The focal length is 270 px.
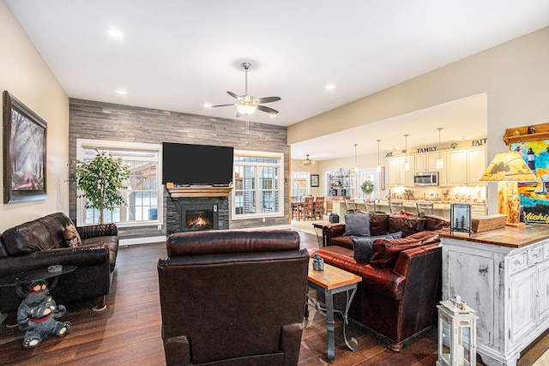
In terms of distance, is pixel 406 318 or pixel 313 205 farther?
pixel 313 205

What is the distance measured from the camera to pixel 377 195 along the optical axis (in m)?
11.3

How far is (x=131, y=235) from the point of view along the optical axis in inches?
248

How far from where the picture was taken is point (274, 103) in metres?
6.06

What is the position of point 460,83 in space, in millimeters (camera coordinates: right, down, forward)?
(2717, -1456, 3963)

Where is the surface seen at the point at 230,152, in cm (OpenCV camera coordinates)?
(-120, -84, 736)

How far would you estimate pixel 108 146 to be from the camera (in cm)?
610

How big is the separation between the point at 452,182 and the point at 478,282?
7084mm

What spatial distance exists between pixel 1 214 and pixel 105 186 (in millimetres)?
2395

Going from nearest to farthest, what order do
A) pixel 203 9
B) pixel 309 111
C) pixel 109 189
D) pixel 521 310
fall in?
pixel 521 310 < pixel 203 9 < pixel 109 189 < pixel 309 111

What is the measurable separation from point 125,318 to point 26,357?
2.63 ft

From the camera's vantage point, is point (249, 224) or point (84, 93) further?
point (249, 224)

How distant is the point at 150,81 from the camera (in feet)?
15.7

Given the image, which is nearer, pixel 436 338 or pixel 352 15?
pixel 436 338

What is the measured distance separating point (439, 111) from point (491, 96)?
42.9 inches

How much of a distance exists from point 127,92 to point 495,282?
6154 mm

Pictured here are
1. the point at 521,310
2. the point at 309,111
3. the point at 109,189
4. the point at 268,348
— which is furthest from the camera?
the point at 309,111

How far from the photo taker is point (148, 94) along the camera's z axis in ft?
17.9

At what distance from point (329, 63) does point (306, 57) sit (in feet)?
1.34

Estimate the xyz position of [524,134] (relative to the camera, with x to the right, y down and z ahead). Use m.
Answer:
(2.99, -0.59, 3.24)

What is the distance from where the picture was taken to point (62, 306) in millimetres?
2719

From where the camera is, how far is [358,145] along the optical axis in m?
8.94

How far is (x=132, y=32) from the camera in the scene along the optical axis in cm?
323
